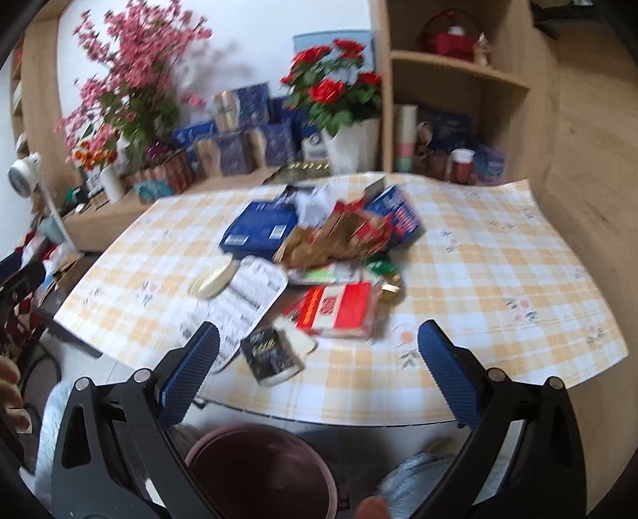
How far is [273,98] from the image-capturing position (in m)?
0.74

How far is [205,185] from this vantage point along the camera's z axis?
82.5cm

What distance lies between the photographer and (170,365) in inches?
2.83

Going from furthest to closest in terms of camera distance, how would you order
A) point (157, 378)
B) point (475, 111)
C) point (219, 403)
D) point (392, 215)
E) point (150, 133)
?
point (150, 133)
point (475, 111)
point (392, 215)
point (219, 403)
point (157, 378)

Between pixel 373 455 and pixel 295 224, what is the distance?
0.64 metres

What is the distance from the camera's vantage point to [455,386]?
0.235 ft

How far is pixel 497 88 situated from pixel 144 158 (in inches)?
56.93

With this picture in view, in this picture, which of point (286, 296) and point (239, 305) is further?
point (286, 296)

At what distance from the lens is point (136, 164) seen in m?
0.90

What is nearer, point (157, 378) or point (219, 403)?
point (157, 378)

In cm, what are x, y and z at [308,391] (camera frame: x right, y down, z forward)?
(-1.2, 14.1, 23.8)

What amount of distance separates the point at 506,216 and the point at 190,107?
1.27 m

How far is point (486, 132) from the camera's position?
65.9 centimetres

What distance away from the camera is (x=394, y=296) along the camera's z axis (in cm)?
30.5

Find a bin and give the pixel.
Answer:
(259, 472)

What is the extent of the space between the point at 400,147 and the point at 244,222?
0.45 metres

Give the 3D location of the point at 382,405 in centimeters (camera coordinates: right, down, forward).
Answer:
(6.5, 15.1, 21.7)

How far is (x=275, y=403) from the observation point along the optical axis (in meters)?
0.23
